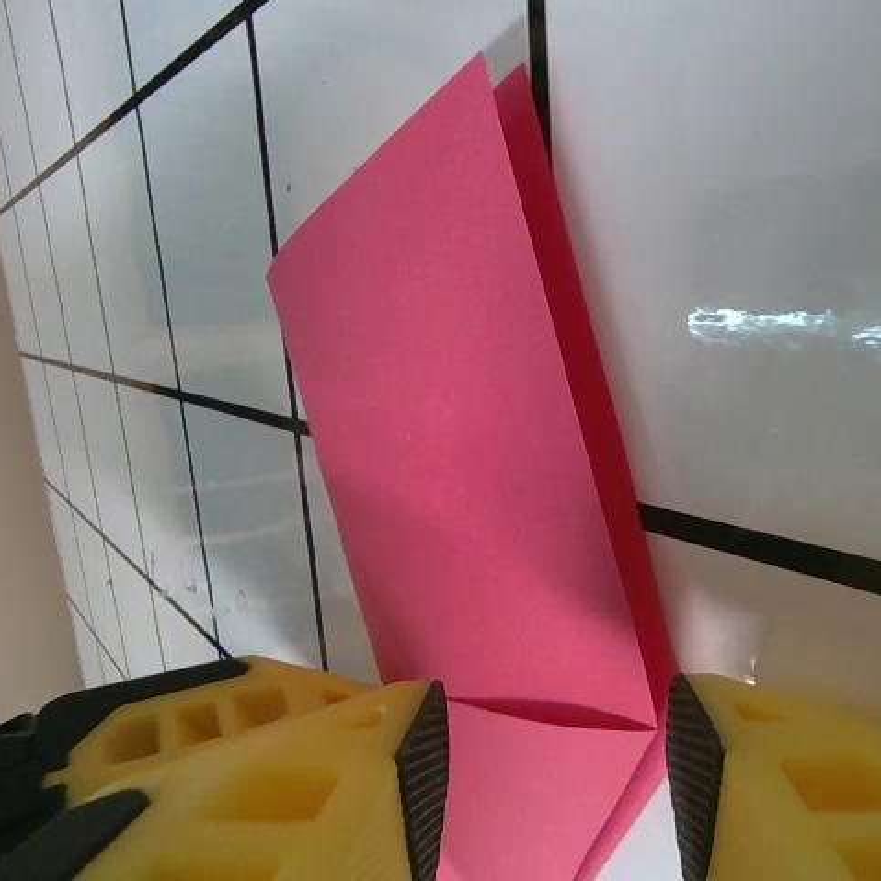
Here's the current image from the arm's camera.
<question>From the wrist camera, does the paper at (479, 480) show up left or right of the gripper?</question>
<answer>left</answer>
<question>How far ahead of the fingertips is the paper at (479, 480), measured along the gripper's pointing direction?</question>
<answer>4.5 cm</answer>
